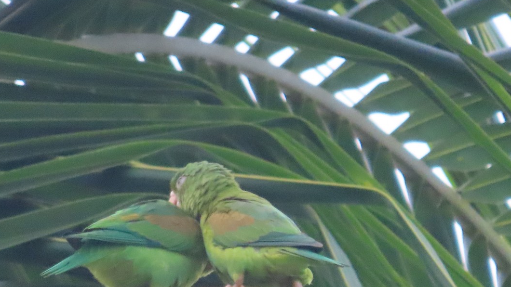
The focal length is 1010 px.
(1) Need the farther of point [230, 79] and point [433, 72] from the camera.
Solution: That's point [230, 79].
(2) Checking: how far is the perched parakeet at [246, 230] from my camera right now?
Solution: About 81.9cm from the camera.
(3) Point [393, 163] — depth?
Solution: The depth is 109.2cm.
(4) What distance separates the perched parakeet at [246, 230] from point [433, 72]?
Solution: 22.6cm
